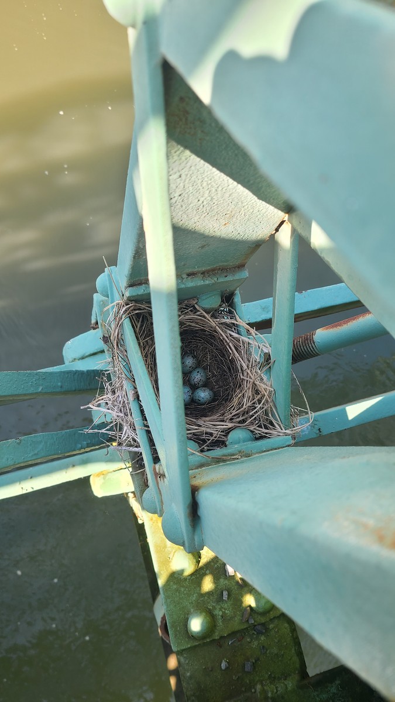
what is distance of the turquoise painted metal beam at x=161, y=269 to the camera about 32.1 inches
